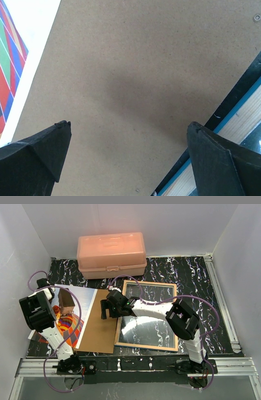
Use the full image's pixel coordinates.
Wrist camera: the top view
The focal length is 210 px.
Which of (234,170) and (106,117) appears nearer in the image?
(234,170)

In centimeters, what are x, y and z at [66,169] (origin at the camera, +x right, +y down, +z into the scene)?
(-7.6, 8.4, 24.9)

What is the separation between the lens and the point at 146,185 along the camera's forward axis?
0.657ft

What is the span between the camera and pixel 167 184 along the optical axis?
18.8cm

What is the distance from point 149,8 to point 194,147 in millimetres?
105

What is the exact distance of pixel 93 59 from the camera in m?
0.192

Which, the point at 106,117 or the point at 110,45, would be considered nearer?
the point at 110,45

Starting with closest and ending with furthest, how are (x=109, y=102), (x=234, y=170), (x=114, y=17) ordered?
(x=234, y=170)
(x=114, y=17)
(x=109, y=102)

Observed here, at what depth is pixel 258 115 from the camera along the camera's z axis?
0.130 metres

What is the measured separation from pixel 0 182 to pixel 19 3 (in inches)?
7.85

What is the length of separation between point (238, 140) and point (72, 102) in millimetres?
156

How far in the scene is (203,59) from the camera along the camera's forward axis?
0.488 feet

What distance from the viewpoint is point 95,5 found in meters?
0.177

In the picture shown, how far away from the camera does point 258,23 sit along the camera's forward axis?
128 millimetres

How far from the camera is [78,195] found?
0.823ft

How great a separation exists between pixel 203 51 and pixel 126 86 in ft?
0.229

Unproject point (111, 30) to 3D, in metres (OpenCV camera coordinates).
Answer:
(-0.016, -0.056, 0.176)
